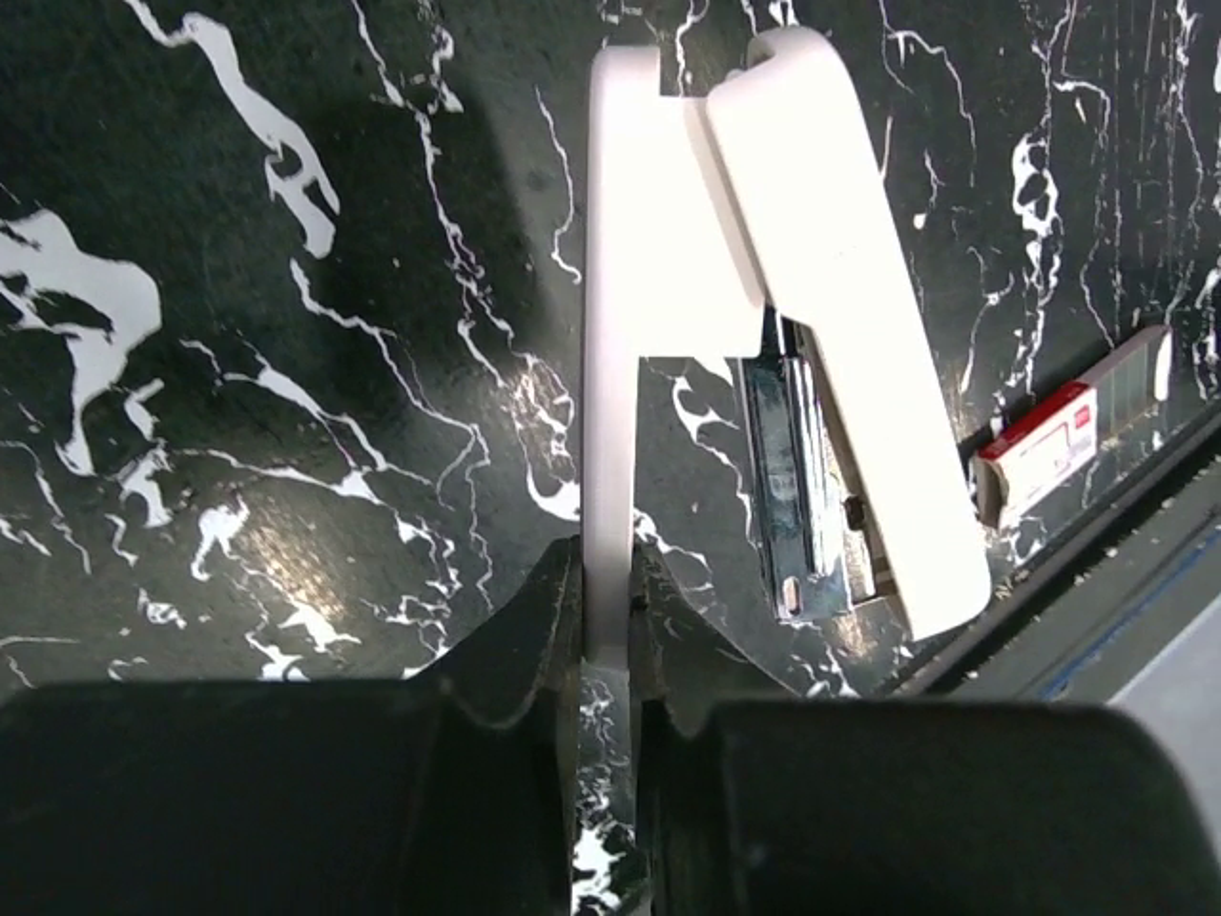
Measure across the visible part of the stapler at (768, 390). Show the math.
Physical size ≈ 9.2 cm
Edges: (740, 71), (789, 619)
Size in the image = √((789 − 740)² + (619 − 71)²) = 550 px
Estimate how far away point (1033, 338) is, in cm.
32.0
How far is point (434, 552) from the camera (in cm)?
21.8
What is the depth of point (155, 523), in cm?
18.1
